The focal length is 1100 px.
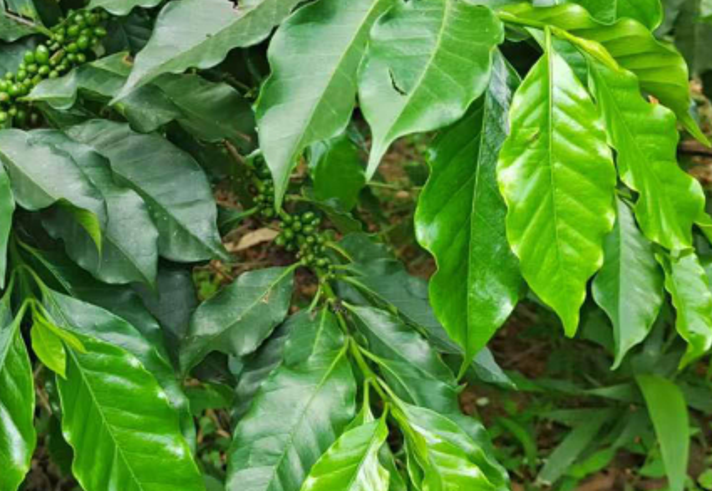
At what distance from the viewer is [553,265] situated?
761 millimetres

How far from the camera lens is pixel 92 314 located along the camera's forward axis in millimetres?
905

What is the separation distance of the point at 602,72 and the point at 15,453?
51 cm

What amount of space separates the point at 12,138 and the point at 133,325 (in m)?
0.19

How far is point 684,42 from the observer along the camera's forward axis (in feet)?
7.03

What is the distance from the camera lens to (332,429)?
951mm

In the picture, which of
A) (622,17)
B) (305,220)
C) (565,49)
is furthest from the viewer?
(305,220)

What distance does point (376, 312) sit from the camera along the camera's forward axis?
105 centimetres

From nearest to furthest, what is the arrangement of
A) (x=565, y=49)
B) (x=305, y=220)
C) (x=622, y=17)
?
(x=565, y=49) → (x=622, y=17) → (x=305, y=220)

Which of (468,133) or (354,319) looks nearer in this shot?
(468,133)

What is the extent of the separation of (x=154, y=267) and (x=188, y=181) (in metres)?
0.09

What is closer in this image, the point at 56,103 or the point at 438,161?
the point at 438,161

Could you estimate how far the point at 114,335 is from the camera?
91cm

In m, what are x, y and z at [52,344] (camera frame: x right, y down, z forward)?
(-0.24, 0.08, 0.85)

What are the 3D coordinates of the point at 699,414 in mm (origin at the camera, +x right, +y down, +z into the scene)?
(662, 324, 2288)

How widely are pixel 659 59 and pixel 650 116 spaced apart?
7cm

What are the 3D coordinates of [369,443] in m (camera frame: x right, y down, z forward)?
(0.01, 0.15, 0.89)

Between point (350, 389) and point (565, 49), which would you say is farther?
point (350, 389)

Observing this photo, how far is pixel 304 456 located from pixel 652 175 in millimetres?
364

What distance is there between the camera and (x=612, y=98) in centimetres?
78

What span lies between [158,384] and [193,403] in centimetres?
38

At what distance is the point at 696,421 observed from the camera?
227cm

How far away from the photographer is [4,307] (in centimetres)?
89
